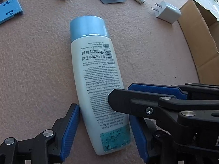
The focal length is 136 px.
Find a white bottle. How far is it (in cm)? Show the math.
Pixel: (98, 88)
Endpoints: (75, 88), (122, 80)
Span in the image = sqrt((122 - 75)**2 + (88 - 80)**2) = 48 px
True span ~ 4.5 cm
Depth = focal length * true span / span in the image = 136 * 4.5 / 48 = 12.8 cm
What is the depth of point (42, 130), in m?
0.110
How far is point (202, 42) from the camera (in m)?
0.212
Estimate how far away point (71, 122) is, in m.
0.093
